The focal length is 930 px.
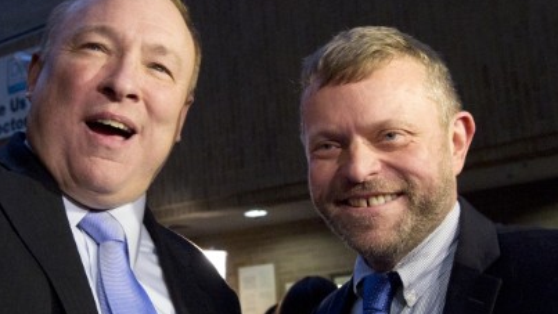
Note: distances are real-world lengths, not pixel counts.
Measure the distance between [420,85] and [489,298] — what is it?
1.36ft

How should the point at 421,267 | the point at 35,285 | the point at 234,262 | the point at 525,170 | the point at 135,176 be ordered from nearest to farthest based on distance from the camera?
the point at 35,285 < the point at 135,176 < the point at 421,267 < the point at 525,170 < the point at 234,262

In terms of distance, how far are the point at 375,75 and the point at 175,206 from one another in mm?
6269

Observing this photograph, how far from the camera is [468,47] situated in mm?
6447

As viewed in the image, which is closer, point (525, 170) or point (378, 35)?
point (378, 35)

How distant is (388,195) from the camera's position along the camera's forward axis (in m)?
1.78

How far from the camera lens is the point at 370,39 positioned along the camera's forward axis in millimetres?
1843

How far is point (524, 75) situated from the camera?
246 inches

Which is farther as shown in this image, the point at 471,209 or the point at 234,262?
the point at 234,262

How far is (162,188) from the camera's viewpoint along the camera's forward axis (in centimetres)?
808

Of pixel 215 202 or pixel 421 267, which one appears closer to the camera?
pixel 421 267

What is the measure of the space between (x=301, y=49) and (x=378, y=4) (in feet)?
2.27

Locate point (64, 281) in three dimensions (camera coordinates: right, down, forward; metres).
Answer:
(-0.29, 0.17, 1.23)

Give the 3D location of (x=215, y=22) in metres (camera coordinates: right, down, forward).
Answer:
(-0.54, -1.14, 7.85)

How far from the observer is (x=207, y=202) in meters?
7.72

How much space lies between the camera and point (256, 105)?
294 inches

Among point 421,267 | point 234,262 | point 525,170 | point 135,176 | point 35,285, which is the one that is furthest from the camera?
point 234,262

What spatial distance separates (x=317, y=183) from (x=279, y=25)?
569 cm

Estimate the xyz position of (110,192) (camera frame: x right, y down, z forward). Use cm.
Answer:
(-26, 6, 144)

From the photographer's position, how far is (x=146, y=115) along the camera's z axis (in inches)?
59.3

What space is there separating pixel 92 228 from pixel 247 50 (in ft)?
20.5

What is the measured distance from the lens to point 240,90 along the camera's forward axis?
299 inches

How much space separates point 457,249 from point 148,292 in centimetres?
59
